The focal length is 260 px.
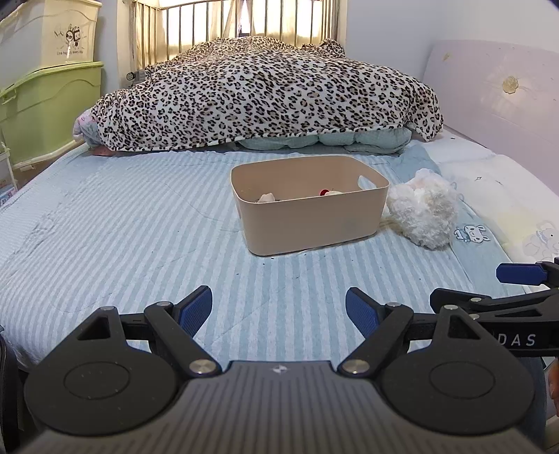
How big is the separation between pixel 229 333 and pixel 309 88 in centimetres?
80.7

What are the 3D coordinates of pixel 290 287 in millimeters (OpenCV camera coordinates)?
(17, 97, 410)

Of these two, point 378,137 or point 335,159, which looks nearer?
point 335,159

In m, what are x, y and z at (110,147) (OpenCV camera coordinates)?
(-0.695, -0.326, 0.872)

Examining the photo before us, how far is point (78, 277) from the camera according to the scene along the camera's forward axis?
382mm

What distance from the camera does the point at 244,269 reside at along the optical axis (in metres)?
0.439

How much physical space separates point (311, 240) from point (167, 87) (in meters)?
0.861

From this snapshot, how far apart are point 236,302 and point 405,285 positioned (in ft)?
0.935

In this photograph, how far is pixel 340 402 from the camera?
0.154 feet

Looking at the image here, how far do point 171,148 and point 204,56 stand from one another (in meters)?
0.836

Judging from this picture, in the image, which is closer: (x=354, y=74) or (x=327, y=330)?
(x=327, y=330)

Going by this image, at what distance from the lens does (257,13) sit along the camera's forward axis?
5.164ft

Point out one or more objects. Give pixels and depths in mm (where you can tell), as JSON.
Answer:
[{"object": "fluffy white plush toy", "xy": [425, 210], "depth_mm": 470}, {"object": "beige plastic bin", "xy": [314, 224], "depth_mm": 449}, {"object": "leopard-print blanket", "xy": [266, 94], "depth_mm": 820}, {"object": "lilac headboard", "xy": [496, 101]}]

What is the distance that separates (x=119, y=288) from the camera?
379 millimetres

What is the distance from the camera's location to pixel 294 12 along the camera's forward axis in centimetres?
156.8

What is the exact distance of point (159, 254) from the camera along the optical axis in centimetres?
45.8

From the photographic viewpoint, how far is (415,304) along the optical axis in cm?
37.6

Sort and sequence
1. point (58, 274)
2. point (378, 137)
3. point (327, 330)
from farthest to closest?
point (378, 137)
point (58, 274)
point (327, 330)
